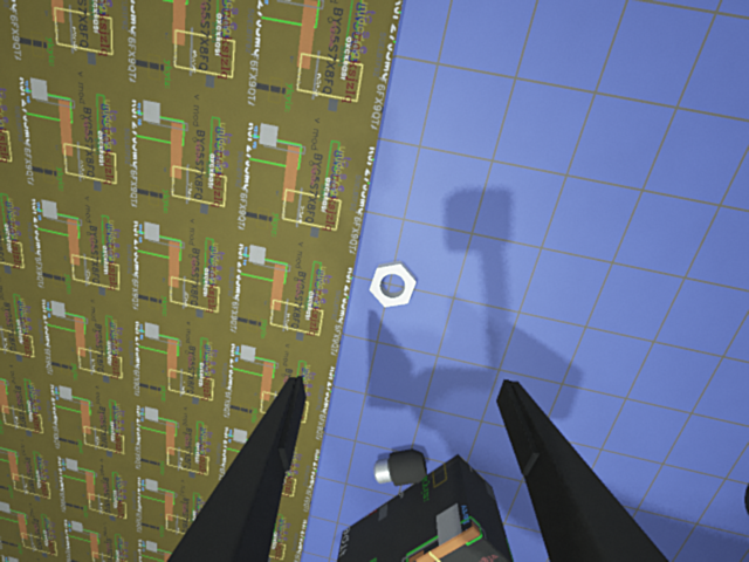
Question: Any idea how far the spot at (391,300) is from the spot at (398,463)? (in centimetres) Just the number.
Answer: 12

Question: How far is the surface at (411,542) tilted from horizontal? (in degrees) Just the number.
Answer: 90

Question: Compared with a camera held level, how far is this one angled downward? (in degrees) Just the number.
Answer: 74

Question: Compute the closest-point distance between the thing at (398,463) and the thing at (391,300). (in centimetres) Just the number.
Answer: 12

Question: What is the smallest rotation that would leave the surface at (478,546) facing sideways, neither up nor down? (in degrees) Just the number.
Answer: 90

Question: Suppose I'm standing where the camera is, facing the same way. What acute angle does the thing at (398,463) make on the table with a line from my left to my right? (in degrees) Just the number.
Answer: 18

